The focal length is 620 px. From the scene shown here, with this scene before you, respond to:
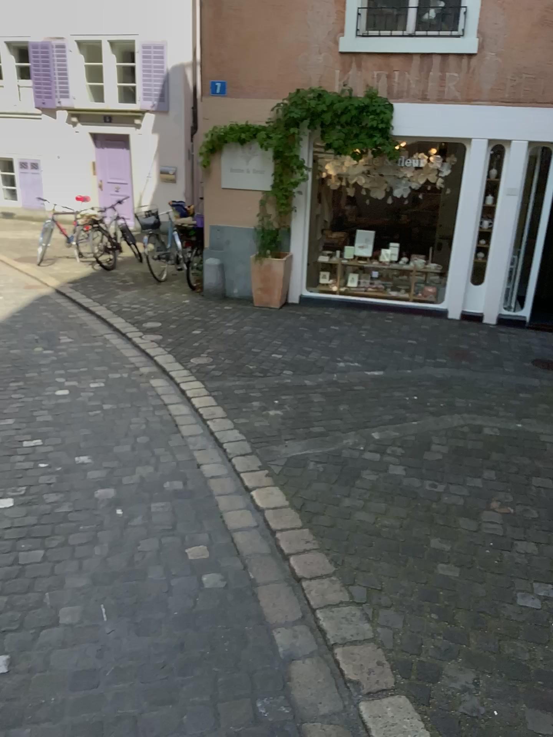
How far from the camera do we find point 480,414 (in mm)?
4133

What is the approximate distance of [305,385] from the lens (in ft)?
15.4

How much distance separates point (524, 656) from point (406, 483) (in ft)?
3.94

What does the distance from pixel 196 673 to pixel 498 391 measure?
3524 mm

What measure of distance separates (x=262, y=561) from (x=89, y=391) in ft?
8.09

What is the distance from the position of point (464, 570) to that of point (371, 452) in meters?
1.12

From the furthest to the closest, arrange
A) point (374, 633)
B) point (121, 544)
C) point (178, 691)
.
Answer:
point (121, 544)
point (374, 633)
point (178, 691)

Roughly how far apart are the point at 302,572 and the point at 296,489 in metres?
0.71

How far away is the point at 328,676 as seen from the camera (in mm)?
1886

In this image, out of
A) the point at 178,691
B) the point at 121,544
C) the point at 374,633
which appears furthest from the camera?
the point at 121,544

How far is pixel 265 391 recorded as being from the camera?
4.53 meters

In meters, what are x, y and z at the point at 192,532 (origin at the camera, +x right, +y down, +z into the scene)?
(-0.37, 0.72, 2.67)

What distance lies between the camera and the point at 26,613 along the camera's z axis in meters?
2.12

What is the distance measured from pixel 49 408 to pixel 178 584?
7.33 feet

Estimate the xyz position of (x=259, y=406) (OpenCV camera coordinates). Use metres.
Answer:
(-0.13, 0.27, 4.23)

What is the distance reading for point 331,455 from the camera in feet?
11.3

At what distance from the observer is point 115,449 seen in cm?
353

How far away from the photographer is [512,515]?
2859 millimetres

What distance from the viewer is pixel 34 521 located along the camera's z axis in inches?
107

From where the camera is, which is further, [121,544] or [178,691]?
[121,544]

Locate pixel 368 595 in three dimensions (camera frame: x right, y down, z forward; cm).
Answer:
(33, 83, 222)
